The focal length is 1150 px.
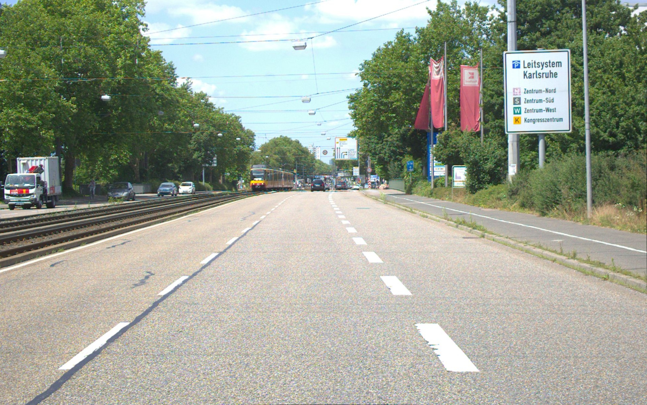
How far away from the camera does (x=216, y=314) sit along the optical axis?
12484mm

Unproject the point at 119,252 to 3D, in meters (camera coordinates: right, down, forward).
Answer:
(-3.88, 1.04, 22.23)

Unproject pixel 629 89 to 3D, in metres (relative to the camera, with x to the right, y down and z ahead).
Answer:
(13.51, -4.72, 50.51)

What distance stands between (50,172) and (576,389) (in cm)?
6536

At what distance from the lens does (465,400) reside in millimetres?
7801

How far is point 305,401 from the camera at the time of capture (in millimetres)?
7710

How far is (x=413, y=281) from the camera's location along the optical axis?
16.5 metres

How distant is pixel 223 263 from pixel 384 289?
16.3 ft

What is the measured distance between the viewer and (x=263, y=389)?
8.20m

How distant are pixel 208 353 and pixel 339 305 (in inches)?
147

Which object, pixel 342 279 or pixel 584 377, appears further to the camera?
pixel 342 279

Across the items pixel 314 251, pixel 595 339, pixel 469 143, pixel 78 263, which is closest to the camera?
pixel 595 339

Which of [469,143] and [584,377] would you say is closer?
[584,377]

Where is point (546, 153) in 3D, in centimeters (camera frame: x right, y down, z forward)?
(962, -190, 4937)

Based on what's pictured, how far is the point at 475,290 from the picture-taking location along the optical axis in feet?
50.0

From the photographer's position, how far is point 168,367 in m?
9.16

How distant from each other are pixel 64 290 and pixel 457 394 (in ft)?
26.7

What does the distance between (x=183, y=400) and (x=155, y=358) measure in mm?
1802

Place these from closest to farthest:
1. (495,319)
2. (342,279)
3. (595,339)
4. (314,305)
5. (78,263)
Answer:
(595,339)
(495,319)
(314,305)
(342,279)
(78,263)

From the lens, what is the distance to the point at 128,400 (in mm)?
7770

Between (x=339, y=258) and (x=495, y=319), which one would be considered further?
(x=339, y=258)

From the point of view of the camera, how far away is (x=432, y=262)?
19.8m

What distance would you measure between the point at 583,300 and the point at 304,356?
222 inches
